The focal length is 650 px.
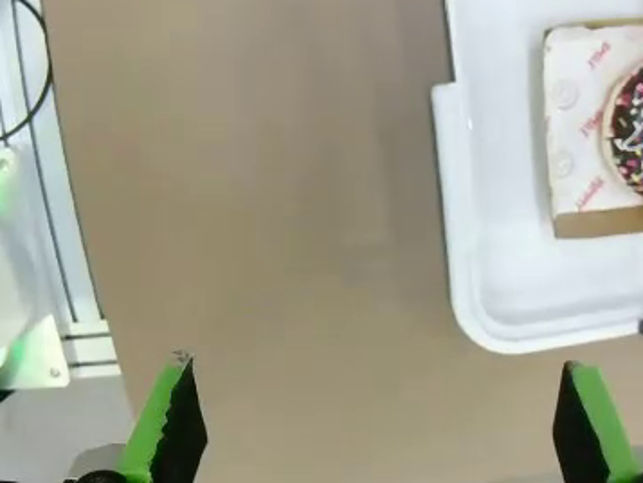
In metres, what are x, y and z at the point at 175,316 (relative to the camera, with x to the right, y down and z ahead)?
(-0.100, 0.052, 0.440)

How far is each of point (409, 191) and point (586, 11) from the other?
0.16 metres

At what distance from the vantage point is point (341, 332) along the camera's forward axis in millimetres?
441

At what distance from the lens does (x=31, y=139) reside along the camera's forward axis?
55.7 cm

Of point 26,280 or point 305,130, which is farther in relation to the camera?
point 26,280

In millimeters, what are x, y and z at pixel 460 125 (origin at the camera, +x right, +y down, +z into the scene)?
(82, -69, 379)

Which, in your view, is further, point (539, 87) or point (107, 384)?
point (107, 384)

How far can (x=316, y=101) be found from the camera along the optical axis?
40.1 cm

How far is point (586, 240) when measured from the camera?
409 millimetres

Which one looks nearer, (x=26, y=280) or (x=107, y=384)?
(x=26, y=280)

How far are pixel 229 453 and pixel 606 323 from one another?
28.5cm

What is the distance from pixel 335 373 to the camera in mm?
449

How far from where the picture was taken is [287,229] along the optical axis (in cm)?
42.3

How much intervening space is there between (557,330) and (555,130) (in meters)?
0.13

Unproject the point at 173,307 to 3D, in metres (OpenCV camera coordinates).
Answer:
(-0.101, 0.045, 0.438)

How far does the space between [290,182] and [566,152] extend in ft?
0.57

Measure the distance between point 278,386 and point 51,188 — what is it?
0.29 m

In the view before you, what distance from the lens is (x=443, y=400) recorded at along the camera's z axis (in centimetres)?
45.4

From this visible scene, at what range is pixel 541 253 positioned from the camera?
41.4cm

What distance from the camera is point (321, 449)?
466 mm

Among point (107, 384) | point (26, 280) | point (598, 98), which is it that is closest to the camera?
point (598, 98)

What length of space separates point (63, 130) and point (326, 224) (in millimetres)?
186

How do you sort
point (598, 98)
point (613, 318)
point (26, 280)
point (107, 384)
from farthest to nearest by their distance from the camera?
point (107, 384) → point (26, 280) → point (613, 318) → point (598, 98)
